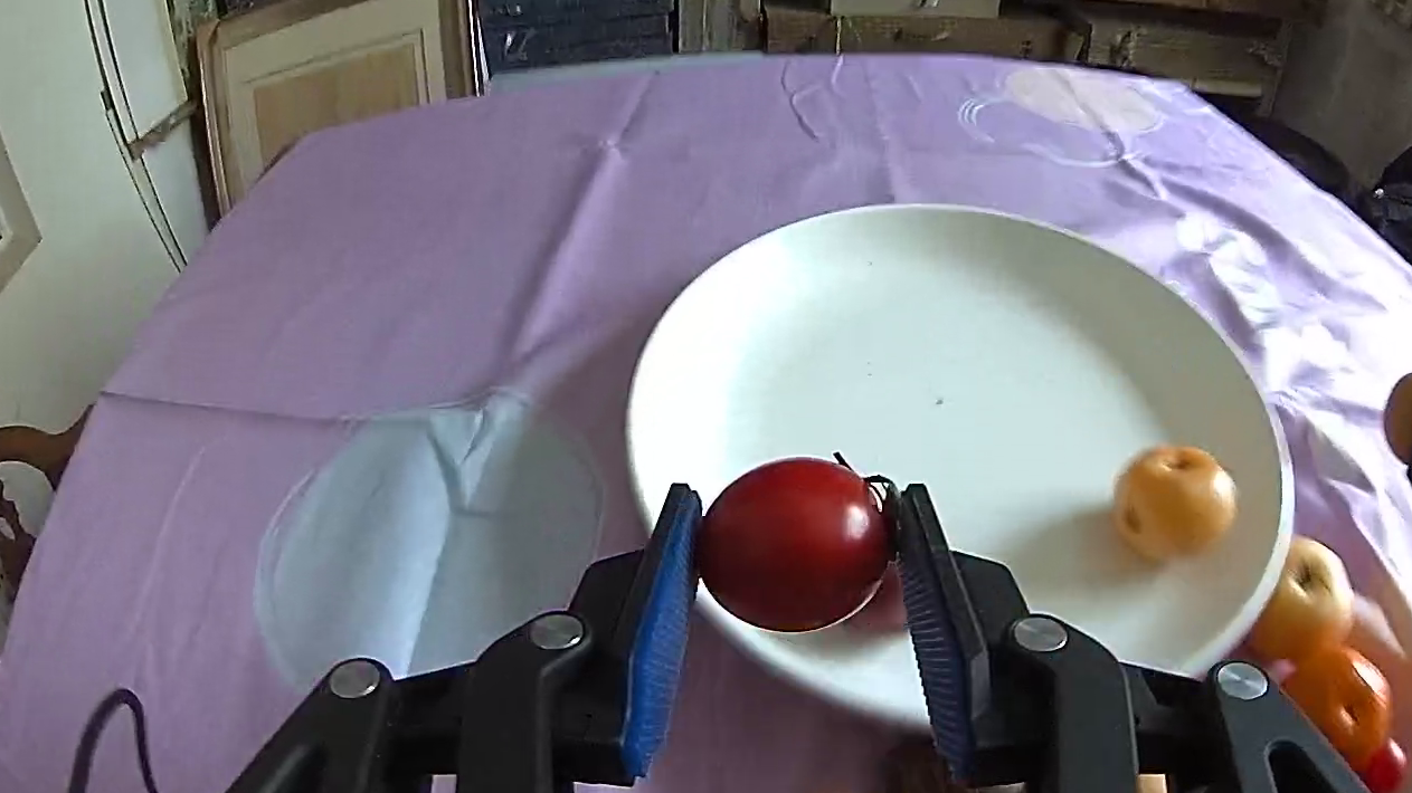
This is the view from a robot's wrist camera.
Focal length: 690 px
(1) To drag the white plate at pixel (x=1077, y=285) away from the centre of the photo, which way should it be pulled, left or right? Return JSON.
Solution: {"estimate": "right"}
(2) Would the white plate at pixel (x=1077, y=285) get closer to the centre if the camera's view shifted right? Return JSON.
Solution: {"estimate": "yes"}
